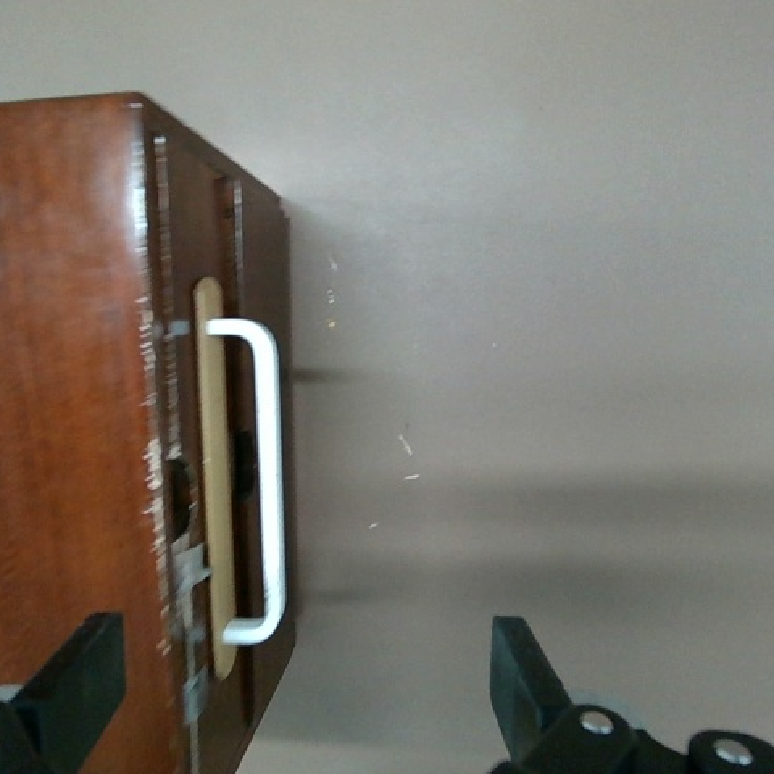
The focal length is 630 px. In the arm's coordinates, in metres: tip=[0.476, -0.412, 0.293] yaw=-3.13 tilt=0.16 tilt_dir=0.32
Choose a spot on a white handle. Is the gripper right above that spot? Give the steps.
White handle: pixel (241, 629)
Going straight down, the gripper lands at: (398, 422)
Error right in the picture ≈ -0.068 m
Error up in the picture ≈ -0.077 m
Picture right, in the arm's axes = (cos(yaw), sin(yaw)) = (cos(-3.13), sin(-3.13)) = (-1.000, -0.012)
Picture up, in the arm's axes = (-sin(yaw), cos(yaw)) = (0.012, -1.000)
Move = error right · picture right + error up · picture up = -0.068 · (-1.000, -0.012) + (-0.077) · (0.012, -1.000) = (0.067, 0.078) m
Target = tip + move = (0.476, -0.412) + (0.067, 0.078) = (0.543, -0.334) m
Length of the move = √(0.067² + 0.078²) = 0.103 m
Lined up (within 0.02 m)? 0.103 ≥ 0.02, so no
